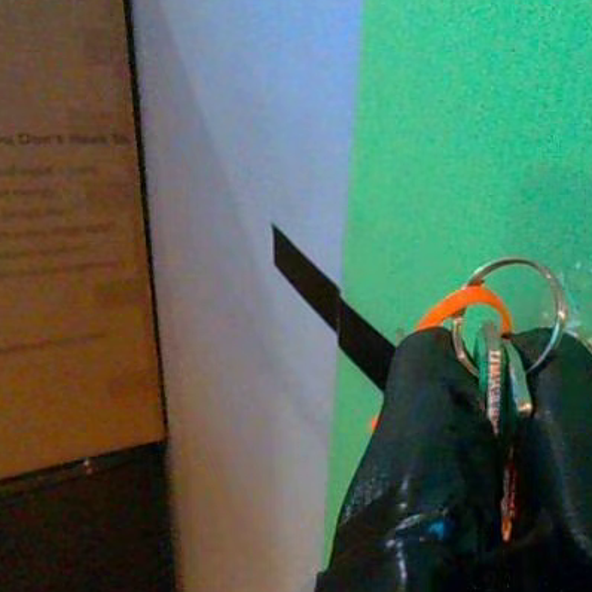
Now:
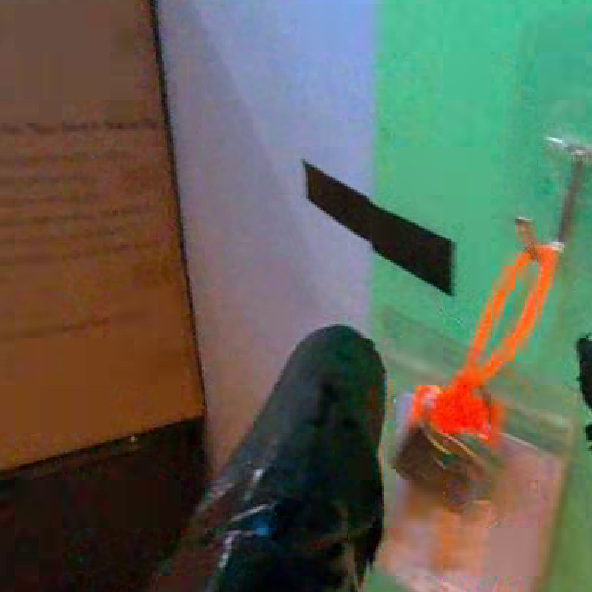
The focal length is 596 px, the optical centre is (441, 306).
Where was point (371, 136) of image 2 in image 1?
[343, 224]
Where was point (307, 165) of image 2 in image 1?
[276, 231]
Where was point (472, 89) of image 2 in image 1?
[454, 218]
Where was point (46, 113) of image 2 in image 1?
[6, 123]
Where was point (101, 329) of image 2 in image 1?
[59, 350]
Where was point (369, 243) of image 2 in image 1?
[335, 334]
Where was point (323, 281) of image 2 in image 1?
[288, 353]
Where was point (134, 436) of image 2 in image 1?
[90, 458]
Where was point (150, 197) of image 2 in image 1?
[118, 214]
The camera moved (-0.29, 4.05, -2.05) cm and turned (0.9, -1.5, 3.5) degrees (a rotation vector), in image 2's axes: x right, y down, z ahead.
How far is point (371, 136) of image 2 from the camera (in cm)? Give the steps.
In image 1: (343, 224)
Lens distortion: small
Corrected for the turn = (343, 224) rotated by (-0.9, 1.5, -3.5) degrees = (355, 239)
Shift in y = 239 - 136 = 103 px
Pixels from centre = 239 - 306 = -67 px
Depth = (focal length · move down - pixels from centre · move ahead) / shift = (596 · 4.05 - (-67) · (-2.05)) / 103 = (2413.8 - 137.35) / 103 = 2276.45 / 103 = 22.1 cm
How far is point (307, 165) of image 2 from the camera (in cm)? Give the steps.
In image 1: (276, 231)
Lens distortion: small
Corrected for the turn = (276, 231) rotated by (-0.9, 1.5, -3.5) degrees = (289, 251)
Shift in y = 251 - 165 = 86 px
Pixels from centre = 251 - 306 = -55 px
Depth = (focal length · move down - pixels from centre · move ahead) / shift = (596 · 4.05 - (-55) · (-2.05)) / 86 = (2413.8 - 112.75) / 86 = 2301.05 / 86 = 26.8 cm
